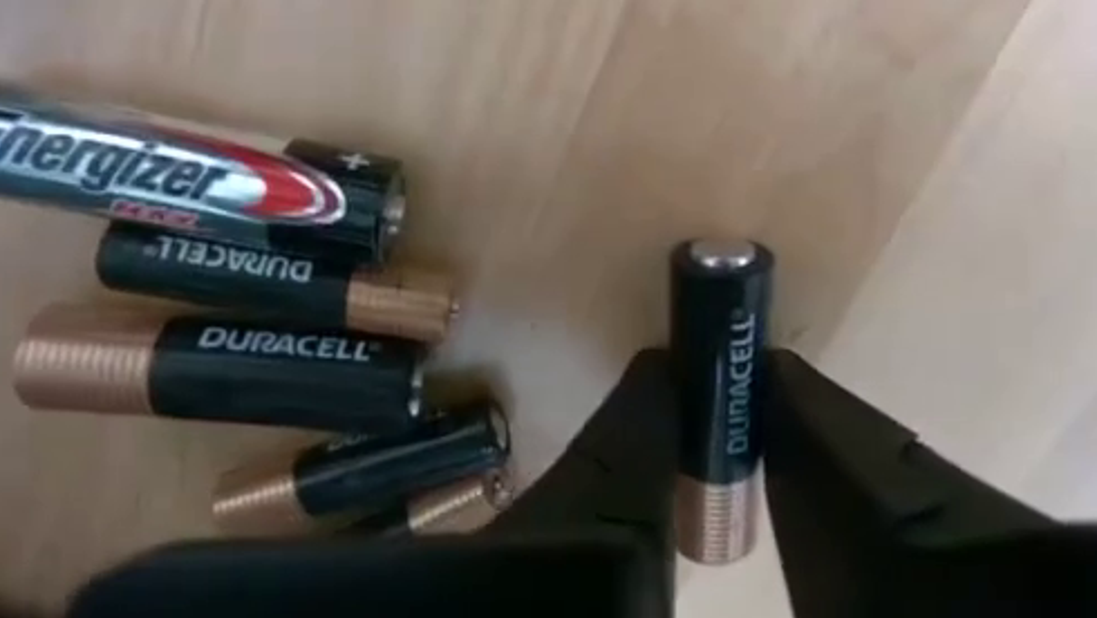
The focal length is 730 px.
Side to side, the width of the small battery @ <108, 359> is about 13 millimetres.
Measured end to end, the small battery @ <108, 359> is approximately 49 millimetres.
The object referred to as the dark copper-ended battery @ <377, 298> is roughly 42 millimetres long.
